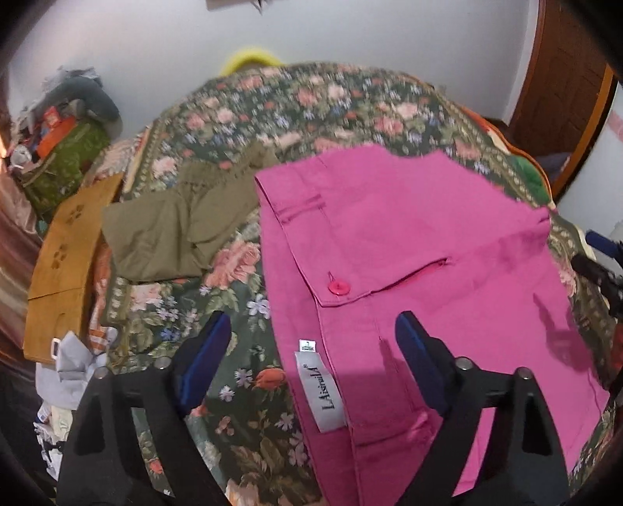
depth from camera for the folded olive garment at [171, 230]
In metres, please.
0.310 m

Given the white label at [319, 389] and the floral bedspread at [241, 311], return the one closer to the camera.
the white label

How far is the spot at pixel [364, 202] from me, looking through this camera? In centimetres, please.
23.8 cm

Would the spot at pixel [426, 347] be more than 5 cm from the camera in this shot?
yes

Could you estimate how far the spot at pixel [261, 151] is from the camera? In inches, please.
13.4 in

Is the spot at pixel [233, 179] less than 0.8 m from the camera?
yes

